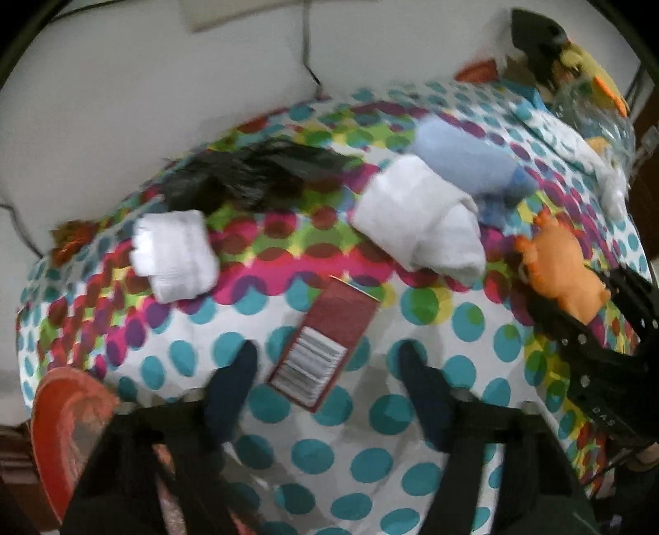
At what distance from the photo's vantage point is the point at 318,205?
0.169m

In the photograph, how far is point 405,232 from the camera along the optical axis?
4.74 inches

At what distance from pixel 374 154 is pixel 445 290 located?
0.119 m

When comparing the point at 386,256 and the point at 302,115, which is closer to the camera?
the point at 386,256

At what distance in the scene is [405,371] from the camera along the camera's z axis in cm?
10.0

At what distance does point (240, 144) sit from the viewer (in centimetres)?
19.4

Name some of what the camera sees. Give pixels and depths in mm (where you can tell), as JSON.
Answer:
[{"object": "light blue sock", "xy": [466, 161], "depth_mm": 131}, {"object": "black plastic bag", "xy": [247, 173], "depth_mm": 133}, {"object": "dark red box", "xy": [330, 338], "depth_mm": 112}, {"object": "red dish", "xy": [70, 424]}, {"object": "rolled white sock", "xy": [420, 218], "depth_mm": 113}, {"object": "dotted cloth", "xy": [371, 453], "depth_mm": 117}]

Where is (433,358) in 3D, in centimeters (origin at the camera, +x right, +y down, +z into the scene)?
(6.0, 4.5, 13.3)

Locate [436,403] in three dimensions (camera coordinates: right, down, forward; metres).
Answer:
(0.038, 0.043, 0.076)

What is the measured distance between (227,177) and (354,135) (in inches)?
4.67

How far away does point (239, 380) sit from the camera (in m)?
0.090

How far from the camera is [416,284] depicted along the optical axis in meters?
0.148

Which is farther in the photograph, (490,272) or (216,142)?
(216,142)

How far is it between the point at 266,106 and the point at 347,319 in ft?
0.707

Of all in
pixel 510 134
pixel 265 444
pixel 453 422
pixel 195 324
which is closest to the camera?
pixel 453 422

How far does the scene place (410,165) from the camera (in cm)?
12.4

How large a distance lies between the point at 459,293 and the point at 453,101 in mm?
233

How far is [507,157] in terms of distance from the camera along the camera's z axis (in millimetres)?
121
